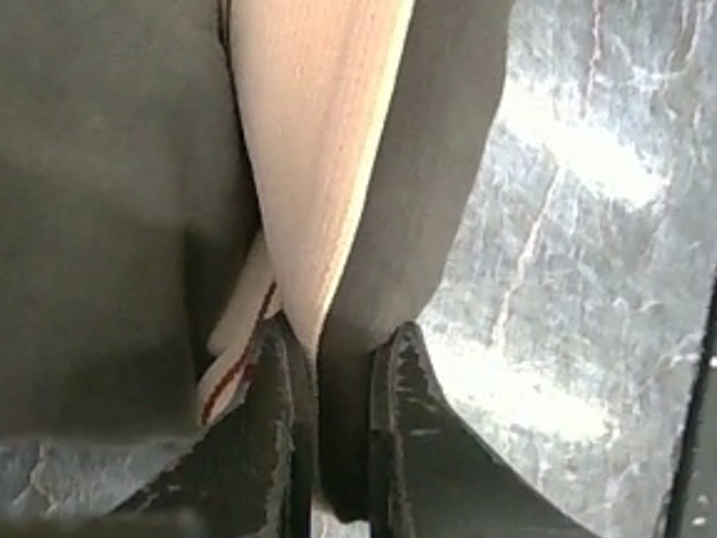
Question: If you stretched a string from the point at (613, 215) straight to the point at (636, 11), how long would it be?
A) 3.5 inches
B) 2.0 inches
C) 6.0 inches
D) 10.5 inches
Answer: B) 2.0 inches

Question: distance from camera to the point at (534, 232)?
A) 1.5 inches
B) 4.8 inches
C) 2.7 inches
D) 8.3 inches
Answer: D) 8.3 inches

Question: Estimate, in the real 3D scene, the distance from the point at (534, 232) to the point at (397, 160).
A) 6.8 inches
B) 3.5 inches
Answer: B) 3.5 inches

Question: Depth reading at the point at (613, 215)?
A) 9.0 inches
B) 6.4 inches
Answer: A) 9.0 inches

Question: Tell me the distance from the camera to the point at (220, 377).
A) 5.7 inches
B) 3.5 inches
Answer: A) 5.7 inches

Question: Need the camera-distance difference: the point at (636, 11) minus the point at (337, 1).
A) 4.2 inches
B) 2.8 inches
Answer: A) 4.2 inches

